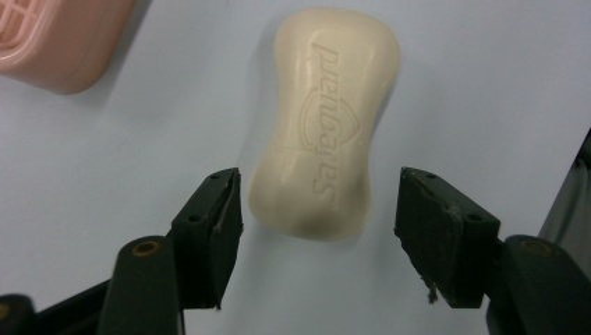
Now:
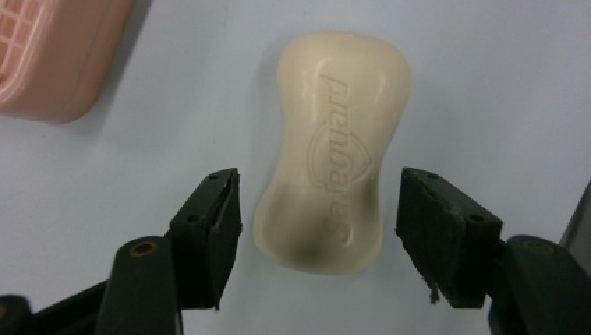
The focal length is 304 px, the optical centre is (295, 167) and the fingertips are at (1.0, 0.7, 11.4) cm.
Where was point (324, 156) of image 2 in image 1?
[315, 120]
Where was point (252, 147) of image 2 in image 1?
[249, 120]
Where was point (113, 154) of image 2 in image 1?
[117, 125]
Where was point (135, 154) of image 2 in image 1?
[138, 125]
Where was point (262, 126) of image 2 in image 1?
[259, 100]
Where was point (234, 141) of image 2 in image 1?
[233, 115]
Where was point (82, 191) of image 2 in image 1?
[85, 162]
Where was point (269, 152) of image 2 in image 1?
[265, 126]
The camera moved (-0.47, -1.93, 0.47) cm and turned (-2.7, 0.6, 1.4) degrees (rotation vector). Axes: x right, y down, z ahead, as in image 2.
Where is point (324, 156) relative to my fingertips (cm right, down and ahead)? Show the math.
In image 1: (315, 120)
Lens distortion: small
Corrected for the turn = (315, 120) rotated by (2.7, -0.6, -1.4) degrees = (311, 105)
Shift in y = 105 - 156 = -51 px
Pixels from centre = 105 - 167 = -62 px
Depth = (focal length * move down - pixels from centre * move ahead) / shift = (304 * (-1.93) - (-62) * 0.47) / (-51) = (-586.72 - (-29.14)) / (-51) = -557.58 / (-51) = 10.9 cm
Right of the camera = (x - centre x) * depth / focal length = (324 - 295) * 10.9 / 304 = 1.0 cm
Down from the camera = (y - centre y) * depth / focal length = (156 - 167) * 10.9 / 304 = -0.4 cm
From the fingertips = (right, down, depth) - fingertips = (1.0, -0.4, 10.9) - (1.0, 0.7, 11.4) = (0.0, -1.1, -0.5) cm
Would closing now pinch that exact spot? maybe
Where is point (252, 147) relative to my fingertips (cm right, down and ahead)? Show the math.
In image 1: (249, 120)
Lens distortion: small
Corrected for the turn = (249, 120) rotated by (2.7, -0.6, -1.4) degrees = (244, 106)
Shift in y = 106 - 147 = -41 px
Pixels from centre = 106 - 167 = -61 px
Depth = (focal length * move down - pixels from centre * move ahead) / shift = (304 * (-1.93) - (-61) * 0.47) / (-41) = (-586.72 - (-28.67)) / (-41) = -558.05 / (-41) = 13.6 cm
Right of the camera = (x - centre x) * depth / focal length = (252 - 295) * 13.6 / 304 = -1.9 cm
Down from the camera = (y - centre y) * depth / focal length = (147 - 167) * 13.6 / 304 = -0.9 cm
From the fingertips = (right, down, depth) - fingertips = (-1.9, -0.9, 13.6) - (1.0, 0.7, 11.4) = (-2.9, -1.6, 2.2) cm
Would closing now pinch that exact spot? no
